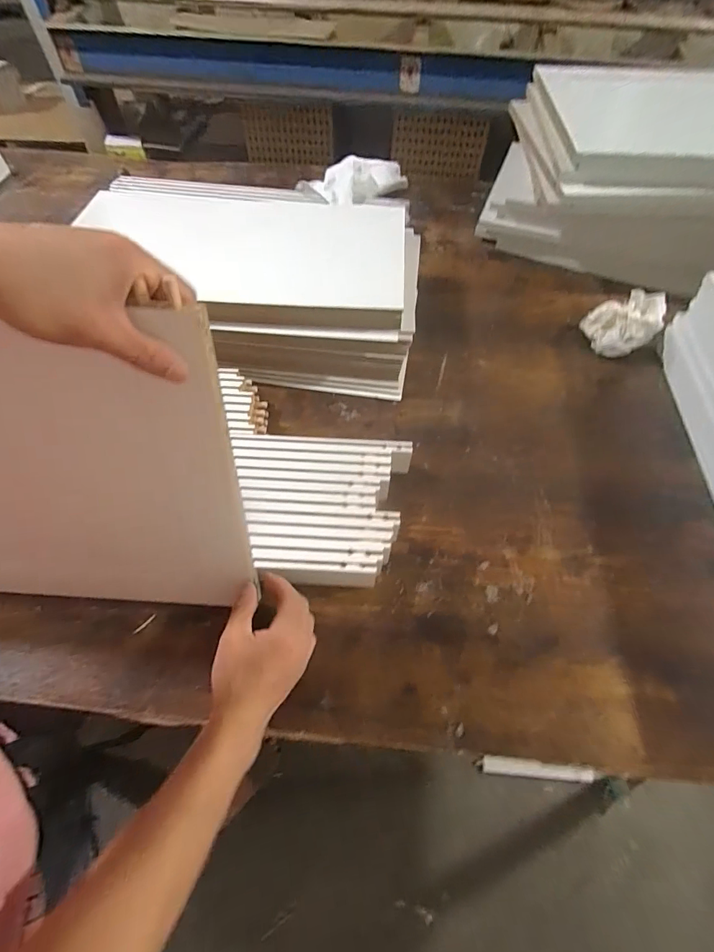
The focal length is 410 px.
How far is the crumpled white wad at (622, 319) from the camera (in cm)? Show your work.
Opposite edges: (585, 339), (666, 296)
True span: about 15.5 cm
Span in pixels = sqrt((666 - 585)^2 + (339 - 296)^2) = 92 px
Depth = focal length * true span / span in pixels = 410 * 15.5 / 92 = 69.1 cm
